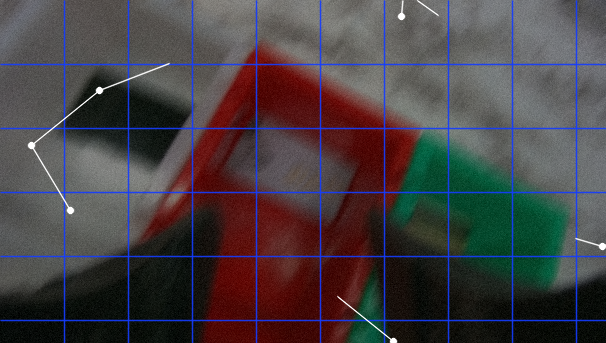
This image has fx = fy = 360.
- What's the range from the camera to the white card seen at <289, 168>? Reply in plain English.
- The white card seen at <289, 168> sits about 28.5 centimeters away.
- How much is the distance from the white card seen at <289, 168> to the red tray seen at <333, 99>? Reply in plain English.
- Approximately 7.9 centimeters.
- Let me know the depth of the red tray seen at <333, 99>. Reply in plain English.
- It's about 22.5 centimeters away.
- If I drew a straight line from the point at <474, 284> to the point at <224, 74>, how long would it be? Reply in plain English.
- Approximately 17.9 centimeters.
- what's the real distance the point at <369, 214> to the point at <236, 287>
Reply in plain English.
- 15.5 centimeters
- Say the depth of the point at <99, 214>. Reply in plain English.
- Roughly 25.0 centimeters.
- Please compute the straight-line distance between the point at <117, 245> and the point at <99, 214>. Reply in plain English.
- 8.6 centimeters or so.
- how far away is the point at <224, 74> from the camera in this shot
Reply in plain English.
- That's 21.0 centimeters.
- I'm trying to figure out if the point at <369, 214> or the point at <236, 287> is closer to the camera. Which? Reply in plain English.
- That would be the point at <369, 214>.
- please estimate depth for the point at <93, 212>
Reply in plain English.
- 25.0 centimeters from the camera.
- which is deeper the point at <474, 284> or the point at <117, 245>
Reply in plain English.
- the point at <117, 245>
